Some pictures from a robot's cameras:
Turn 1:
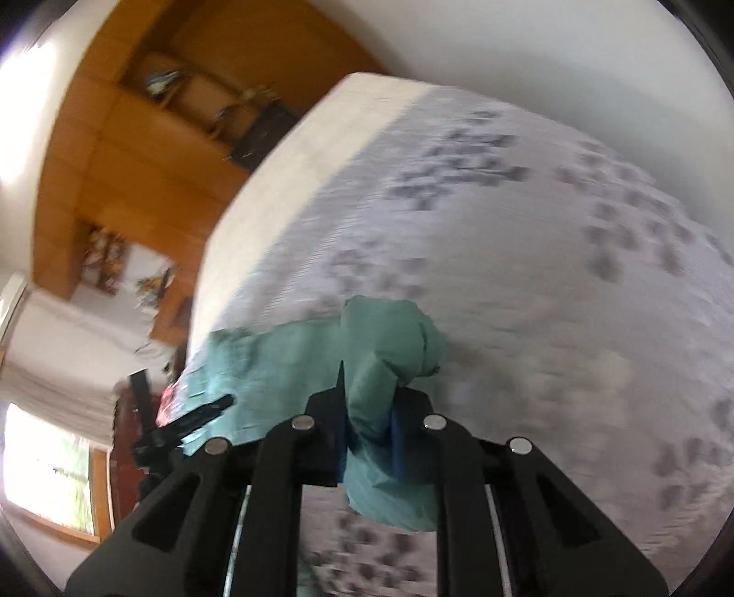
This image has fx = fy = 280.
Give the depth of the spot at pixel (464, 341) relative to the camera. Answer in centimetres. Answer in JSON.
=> {"value_cm": 20.9}
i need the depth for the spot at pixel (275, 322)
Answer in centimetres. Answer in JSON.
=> {"value_cm": 39.2}
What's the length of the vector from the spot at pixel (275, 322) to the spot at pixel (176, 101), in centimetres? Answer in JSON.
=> {"value_cm": 222.2}
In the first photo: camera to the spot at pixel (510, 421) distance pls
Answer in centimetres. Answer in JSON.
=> {"value_cm": 16.2}
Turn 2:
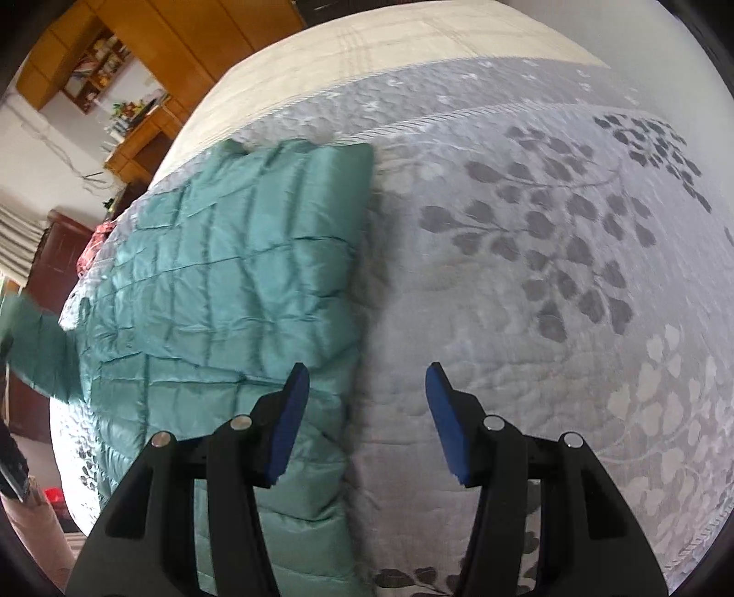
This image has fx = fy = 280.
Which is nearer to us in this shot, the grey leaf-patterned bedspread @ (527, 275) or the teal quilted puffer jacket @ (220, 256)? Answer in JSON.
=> {"value": "grey leaf-patterned bedspread"}
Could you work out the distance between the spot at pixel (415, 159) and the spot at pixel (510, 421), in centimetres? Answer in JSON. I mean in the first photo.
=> {"value_cm": 31.4}
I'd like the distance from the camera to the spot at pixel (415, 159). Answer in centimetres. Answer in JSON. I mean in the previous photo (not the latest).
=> {"value_cm": 32.8}
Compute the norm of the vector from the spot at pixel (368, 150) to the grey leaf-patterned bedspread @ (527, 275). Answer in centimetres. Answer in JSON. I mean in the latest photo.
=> {"value_cm": 14.0}
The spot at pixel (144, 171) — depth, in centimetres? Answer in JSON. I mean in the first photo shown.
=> {"value_cm": 144.7}
